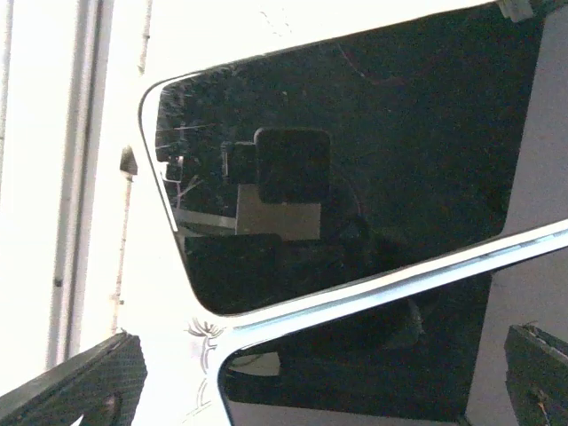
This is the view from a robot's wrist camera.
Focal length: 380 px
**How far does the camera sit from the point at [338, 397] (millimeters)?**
About 129 mm.

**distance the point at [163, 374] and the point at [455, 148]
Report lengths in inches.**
About 4.7 in.

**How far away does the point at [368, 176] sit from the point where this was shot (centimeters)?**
About 11.4 cm.

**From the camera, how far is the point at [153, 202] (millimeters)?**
About 116 mm.

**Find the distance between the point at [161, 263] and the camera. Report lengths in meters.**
About 0.122 m.

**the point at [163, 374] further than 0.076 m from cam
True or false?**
True.

